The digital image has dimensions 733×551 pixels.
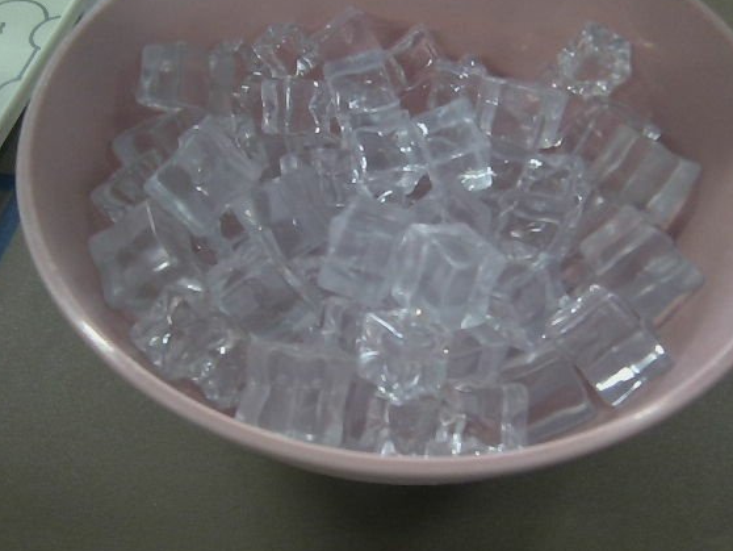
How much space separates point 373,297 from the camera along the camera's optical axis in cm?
17.4

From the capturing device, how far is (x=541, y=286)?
175mm

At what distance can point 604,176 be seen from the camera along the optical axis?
200mm

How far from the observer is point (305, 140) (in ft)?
0.676

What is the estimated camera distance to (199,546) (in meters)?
0.195

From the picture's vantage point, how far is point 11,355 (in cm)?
23.0

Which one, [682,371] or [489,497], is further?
[489,497]

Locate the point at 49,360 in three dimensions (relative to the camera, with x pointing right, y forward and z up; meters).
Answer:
(-0.119, 0.229, -0.032)

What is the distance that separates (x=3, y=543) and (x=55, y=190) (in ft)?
0.392

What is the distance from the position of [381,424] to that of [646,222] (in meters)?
0.098

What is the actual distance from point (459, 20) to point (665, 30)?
2.93 inches

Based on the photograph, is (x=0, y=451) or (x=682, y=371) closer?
(x=682, y=371)

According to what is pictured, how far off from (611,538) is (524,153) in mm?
129

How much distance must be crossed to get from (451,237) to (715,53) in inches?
3.92

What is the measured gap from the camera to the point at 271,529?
7.78 inches

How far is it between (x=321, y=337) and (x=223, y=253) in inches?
1.51

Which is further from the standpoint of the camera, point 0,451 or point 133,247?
point 0,451

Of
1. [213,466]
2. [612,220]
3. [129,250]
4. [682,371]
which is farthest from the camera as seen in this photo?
[213,466]

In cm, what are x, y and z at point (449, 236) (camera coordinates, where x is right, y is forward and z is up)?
(2.4, 17.3, 1.1)

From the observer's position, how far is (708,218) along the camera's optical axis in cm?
18.2

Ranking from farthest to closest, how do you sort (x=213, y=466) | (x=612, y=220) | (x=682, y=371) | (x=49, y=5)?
(x=49, y=5) > (x=213, y=466) > (x=612, y=220) > (x=682, y=371)

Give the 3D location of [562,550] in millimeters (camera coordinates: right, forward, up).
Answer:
(63, 195, -88)

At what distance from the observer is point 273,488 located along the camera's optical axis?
205 millimetres
